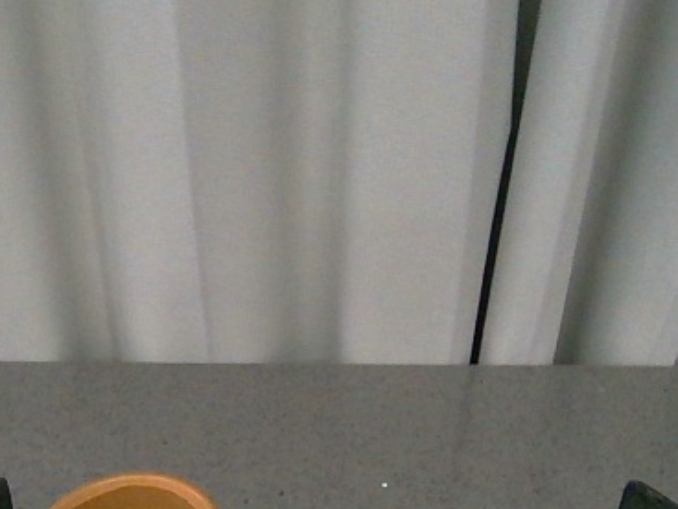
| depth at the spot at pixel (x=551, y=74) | 55.0cm |
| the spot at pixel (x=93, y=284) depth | 64.0cm |
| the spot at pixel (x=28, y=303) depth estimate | 60.3cm |
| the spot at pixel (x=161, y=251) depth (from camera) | 58.7cm |
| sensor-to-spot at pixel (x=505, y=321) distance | 63.2cm |
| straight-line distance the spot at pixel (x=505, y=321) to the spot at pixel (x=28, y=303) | 40.5cm |
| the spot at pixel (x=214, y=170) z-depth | 56.4cm |
